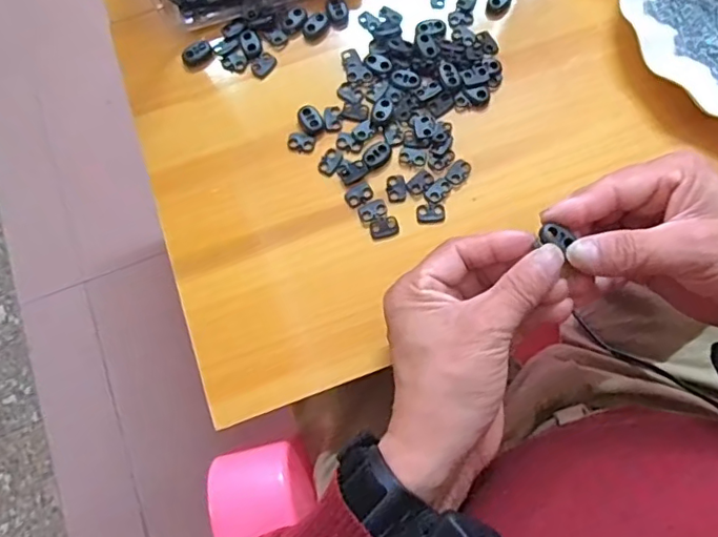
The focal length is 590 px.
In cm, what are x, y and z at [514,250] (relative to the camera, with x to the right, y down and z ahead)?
(8.5, -1.0, 31.4)

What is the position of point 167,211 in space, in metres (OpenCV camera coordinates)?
(-0.124, -0.038, 0.386)

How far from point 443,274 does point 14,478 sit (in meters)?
0.80

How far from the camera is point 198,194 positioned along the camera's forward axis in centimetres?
39.0

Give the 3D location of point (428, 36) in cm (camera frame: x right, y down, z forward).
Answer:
(4.8, -16.1, 39.4)

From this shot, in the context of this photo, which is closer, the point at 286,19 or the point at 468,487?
the point at 468,487

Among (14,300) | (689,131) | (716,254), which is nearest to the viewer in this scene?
(716,254)

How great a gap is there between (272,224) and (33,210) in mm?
722

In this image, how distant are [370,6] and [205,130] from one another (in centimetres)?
14.8

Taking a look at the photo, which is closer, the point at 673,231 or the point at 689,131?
the point at 673,231

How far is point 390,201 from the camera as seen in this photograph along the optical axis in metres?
0.38

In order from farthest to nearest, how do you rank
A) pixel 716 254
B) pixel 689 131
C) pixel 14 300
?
pixel 14 300 > pixel 689 131 > pixel 716 254

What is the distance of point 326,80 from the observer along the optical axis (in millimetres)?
402

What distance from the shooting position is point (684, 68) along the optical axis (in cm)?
37.4

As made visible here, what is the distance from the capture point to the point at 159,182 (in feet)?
1.29

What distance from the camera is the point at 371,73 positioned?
399mm

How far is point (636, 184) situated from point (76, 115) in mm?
955

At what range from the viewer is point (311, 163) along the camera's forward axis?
392 millimetres

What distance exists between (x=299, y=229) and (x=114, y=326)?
0.61 m

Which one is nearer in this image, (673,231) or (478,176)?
(673,231)

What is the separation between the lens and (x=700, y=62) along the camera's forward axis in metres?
0.38

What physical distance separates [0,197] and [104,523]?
528 mm

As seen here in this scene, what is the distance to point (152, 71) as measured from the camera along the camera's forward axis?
41.0 cm
